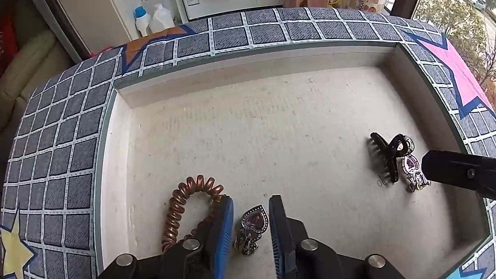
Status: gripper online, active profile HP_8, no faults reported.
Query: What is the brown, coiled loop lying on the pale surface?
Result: It is a spiral hair tie.
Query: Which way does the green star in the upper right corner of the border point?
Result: The star in the upper right corner is pink, not green.
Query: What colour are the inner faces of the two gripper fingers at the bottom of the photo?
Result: They are blue.
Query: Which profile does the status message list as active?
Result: The active profile is HP_8.
